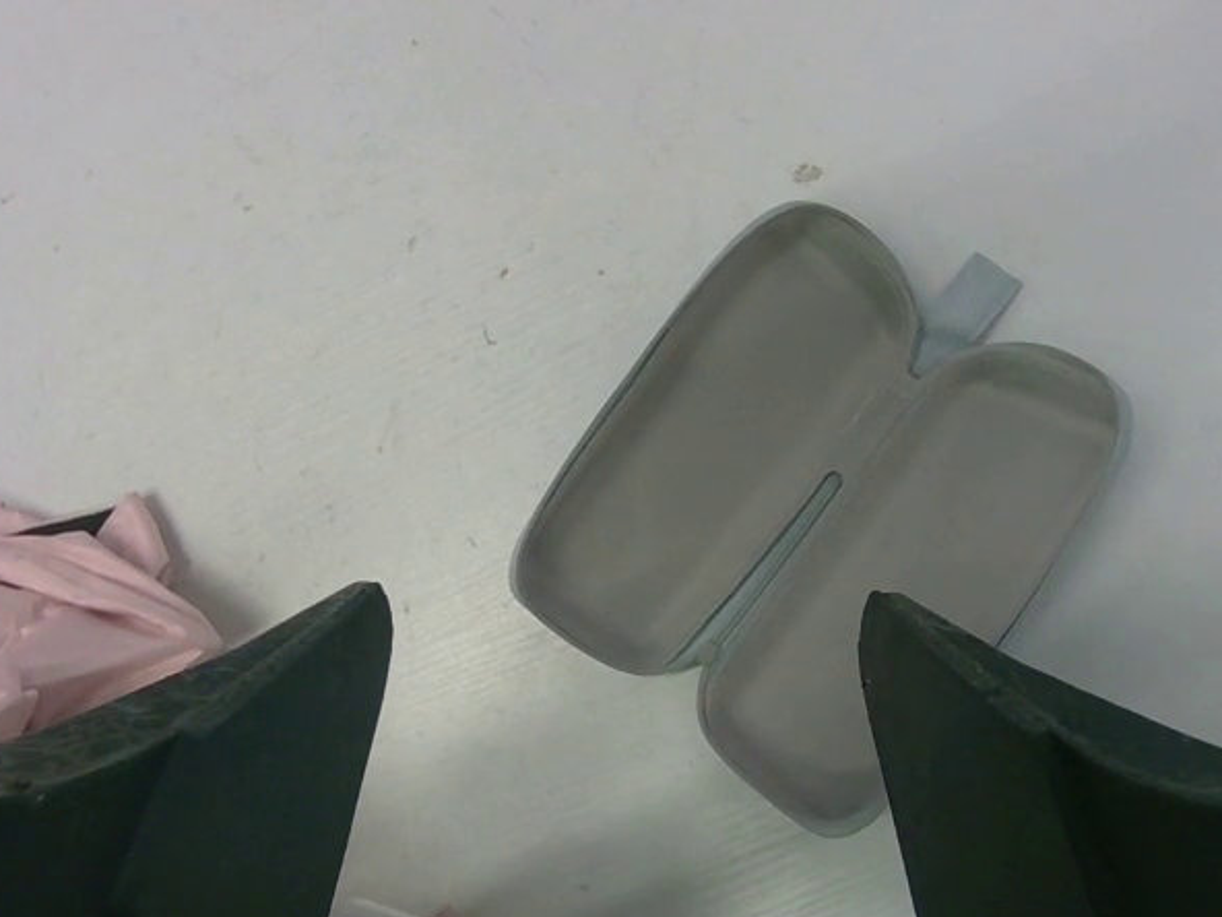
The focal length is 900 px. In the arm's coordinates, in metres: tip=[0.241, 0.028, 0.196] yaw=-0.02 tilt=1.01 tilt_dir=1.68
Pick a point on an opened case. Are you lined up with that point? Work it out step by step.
Opened case: at (804, 517)
Spot straight below the gripper: (735, 603)
Error right in the picture ≈ 0.026 m
Error up in the picture ≈ 0.032 m
Picture right, in the arm's axes = (cos(yaw), sin(yaw)) = (cos(-0.02), sin(-0.02)) = (1.000, -0.020)
Picture up, in the arm's axes = (-sin(yaw), cos(yaw)) = (0.020, 1.000)
Move = error right * picture right + error up * picture up = 0.026 * (1.000, -0.020) + 0.032 * (0.020, 1.000) = (0.027, 0.031) m
Target = tip + move = (0.241, 0.028) + (0.027, 0.031) = (0.268, 0.059) m
Length of the move = sqrt(0.027^2 + 0.031^2) = 0.041 m
Lined up (within 0.02 m)? 0.041 >= 0.02, so no
